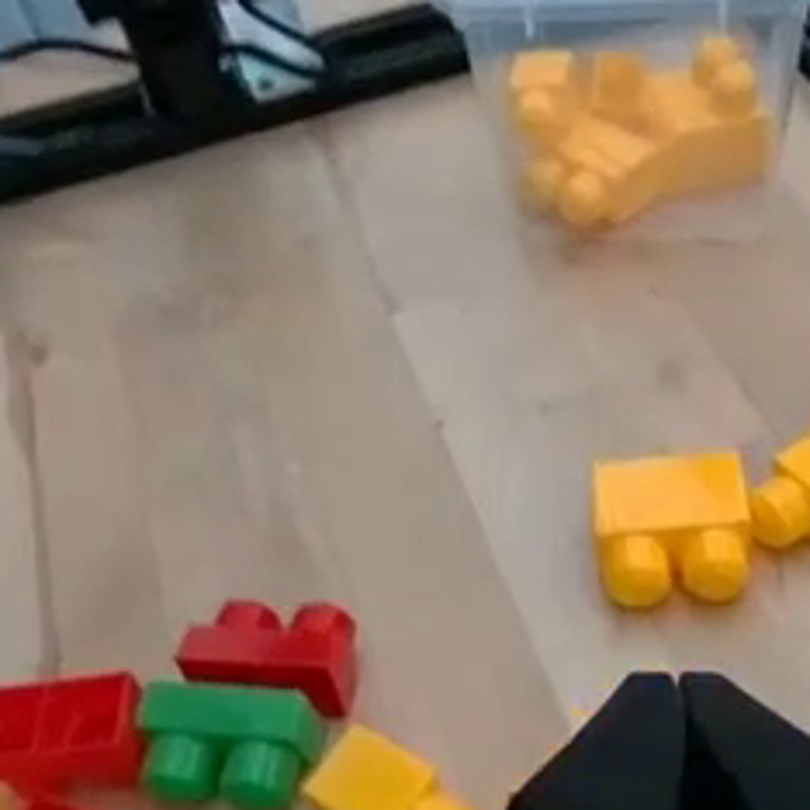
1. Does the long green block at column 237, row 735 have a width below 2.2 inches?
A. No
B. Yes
B
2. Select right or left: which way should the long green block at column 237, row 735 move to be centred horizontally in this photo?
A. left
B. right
B
